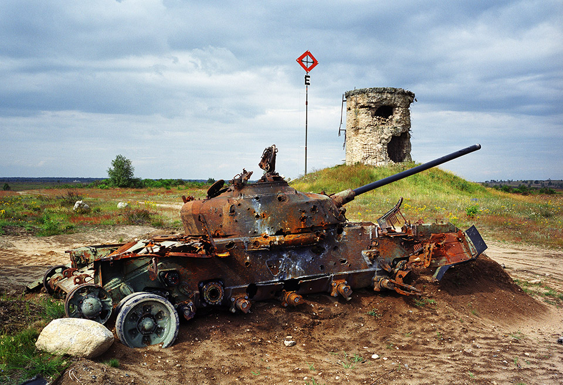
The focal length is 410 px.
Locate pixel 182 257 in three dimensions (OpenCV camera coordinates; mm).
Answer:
(-1577, 1033, 6434)

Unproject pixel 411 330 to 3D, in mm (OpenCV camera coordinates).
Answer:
(2289, 2428, 7145)

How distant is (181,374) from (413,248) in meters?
5.22

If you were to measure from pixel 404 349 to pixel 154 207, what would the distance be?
20413 millimetres

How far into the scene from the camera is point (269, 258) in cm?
711

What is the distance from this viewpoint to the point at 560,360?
641 centimetres

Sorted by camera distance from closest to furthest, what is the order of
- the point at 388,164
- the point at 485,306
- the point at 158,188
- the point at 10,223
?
the point at 485,306
the point at 10,223
the point at 388,164
the point at 158,188

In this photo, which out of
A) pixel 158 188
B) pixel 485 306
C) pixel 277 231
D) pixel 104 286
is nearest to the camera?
pixel 104 286

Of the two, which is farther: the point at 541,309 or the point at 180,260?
the point at 541,309

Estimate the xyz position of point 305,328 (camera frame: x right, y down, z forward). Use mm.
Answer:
(410, 2292, 6832)

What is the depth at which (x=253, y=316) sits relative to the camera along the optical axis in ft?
22.7

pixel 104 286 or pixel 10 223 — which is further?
pixel 10 223

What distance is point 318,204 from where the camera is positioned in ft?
24.9

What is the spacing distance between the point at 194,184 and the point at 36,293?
50.3m

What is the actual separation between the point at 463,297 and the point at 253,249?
4.88 meters

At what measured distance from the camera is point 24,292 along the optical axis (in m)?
8.12

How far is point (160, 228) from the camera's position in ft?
58.4

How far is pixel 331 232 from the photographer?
7.71m

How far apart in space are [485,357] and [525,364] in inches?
22.2

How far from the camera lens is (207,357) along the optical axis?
5633 millimetres

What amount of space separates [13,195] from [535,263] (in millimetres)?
36023

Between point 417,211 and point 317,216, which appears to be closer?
point 317,216

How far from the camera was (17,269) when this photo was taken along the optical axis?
11.0m
